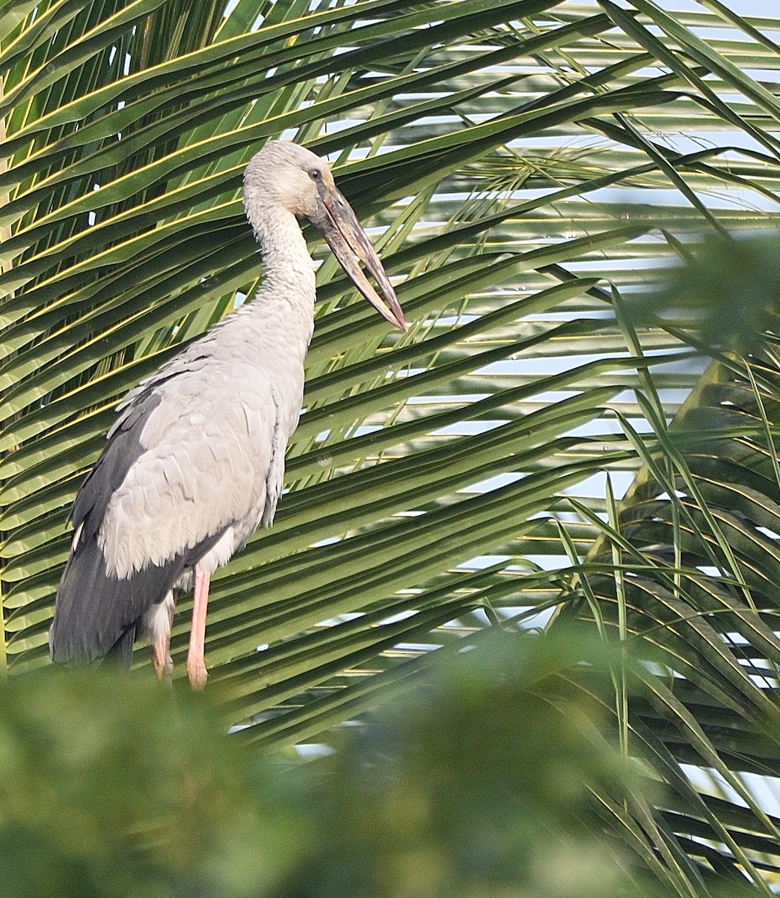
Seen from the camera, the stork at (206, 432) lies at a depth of 162.3 cm.
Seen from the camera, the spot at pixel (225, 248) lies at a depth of 131.8 cm.
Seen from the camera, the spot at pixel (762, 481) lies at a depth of 134.3 cm.
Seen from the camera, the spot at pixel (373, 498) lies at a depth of 128.8 cm.
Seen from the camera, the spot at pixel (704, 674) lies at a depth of 128.0 cm.
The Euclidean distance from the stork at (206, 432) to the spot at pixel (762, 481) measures 52.2 cm.
